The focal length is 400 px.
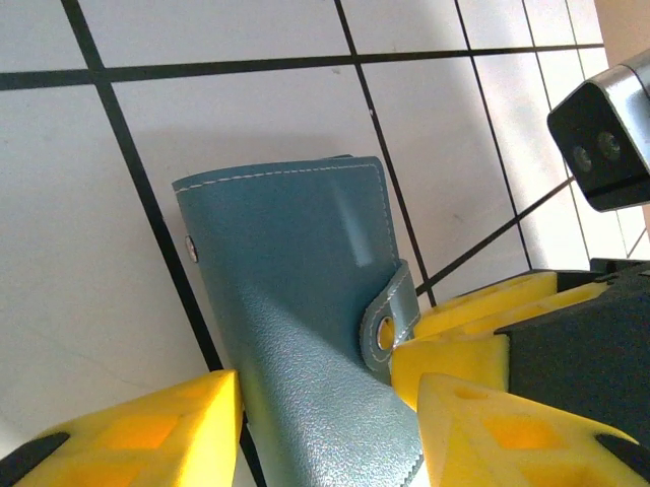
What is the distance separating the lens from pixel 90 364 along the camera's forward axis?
9.3 cm

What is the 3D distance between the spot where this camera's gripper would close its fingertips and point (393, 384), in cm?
3.6

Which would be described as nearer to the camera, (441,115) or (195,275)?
(195,275)

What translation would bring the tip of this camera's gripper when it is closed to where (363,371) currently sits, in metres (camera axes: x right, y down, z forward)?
(0.010, 0.002, 0.022)

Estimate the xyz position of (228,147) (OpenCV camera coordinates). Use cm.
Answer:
(-2.9, -3.0, 12.2)

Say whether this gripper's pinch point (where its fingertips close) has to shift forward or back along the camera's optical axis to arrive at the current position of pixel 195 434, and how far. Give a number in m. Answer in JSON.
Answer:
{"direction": "back", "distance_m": 0.030}

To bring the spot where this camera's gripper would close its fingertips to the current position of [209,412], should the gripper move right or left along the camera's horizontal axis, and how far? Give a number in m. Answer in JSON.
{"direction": "left", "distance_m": 0.022}

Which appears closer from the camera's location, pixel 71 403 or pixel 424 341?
pixel 71 403

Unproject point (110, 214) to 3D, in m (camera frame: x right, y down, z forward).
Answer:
(-0.053, -0.008, 0.099)

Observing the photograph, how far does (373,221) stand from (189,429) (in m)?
0.077

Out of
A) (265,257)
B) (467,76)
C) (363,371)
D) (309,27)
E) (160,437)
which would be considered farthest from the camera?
(467,76)

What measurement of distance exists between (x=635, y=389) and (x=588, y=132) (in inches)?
3.49

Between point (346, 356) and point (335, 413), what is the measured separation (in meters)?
0.015

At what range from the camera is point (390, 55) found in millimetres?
179

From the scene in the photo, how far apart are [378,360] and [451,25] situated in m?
0.190

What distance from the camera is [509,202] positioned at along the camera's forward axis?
0.235 meters

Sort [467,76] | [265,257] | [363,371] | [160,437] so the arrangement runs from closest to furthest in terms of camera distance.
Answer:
[160,437] → [265,257] → [363,371] → [467,76]

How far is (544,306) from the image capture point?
4.37 inches

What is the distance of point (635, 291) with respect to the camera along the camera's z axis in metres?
0.092

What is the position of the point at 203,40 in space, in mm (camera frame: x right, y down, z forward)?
(-36, -62, 121)

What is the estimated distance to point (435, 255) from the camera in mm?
183

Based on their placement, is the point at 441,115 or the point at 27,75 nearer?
the point at 27,75

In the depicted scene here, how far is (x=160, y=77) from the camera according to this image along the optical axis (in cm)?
11.1

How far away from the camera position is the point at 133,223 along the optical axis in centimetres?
10.3

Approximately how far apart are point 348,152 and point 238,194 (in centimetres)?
7.4

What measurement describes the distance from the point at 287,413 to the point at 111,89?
93mm

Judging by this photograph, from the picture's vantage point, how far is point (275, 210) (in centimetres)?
9.7
